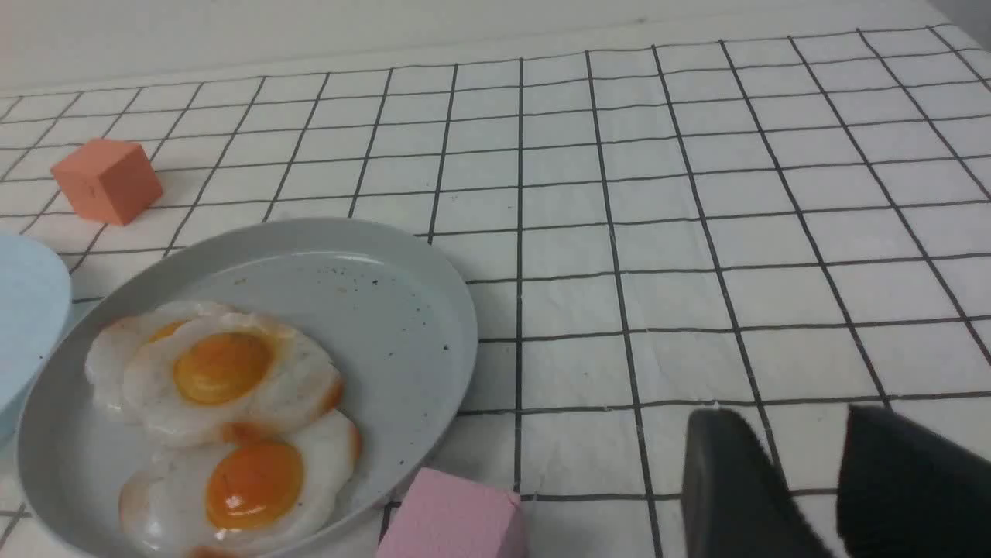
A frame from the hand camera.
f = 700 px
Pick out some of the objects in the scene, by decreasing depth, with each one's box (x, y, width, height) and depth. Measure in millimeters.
- orange cube: [51, 139, 111, 87], 387 mm
- light blue plate: [0, 234, 71, 209], 362 mm
- gray plate: [17, 219, 461, 339], 327 mm
- fried egg: [84, 301, 149, 119], 315 mm
- fried egg: [122, 312, 221, 135], 286 mm
- fried egg: [119, 411, 243, 147], 255 mm
- pink cube: [375, 468, 151, 90], 220 mm

